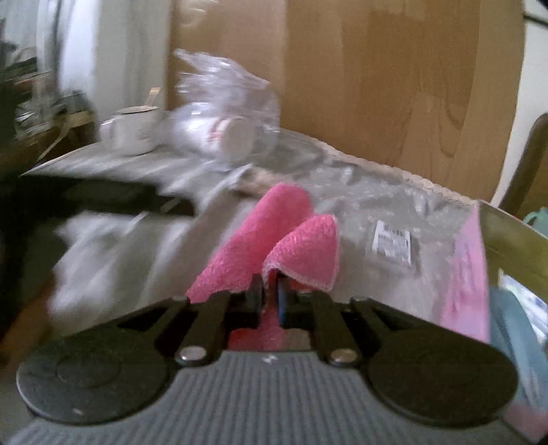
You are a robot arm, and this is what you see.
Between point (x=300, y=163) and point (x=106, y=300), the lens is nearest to point (x=106, y=300).
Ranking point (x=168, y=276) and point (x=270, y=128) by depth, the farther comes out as point (x=270, y=128).
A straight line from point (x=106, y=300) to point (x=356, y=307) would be 17.1 cm long.
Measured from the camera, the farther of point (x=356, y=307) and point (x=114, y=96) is point (x=114, y=96).
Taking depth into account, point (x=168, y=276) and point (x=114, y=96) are 66.3 cm apart.
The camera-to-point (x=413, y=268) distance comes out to 22.5 cm.
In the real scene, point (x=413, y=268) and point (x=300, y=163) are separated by 26.9 cm, point to point.
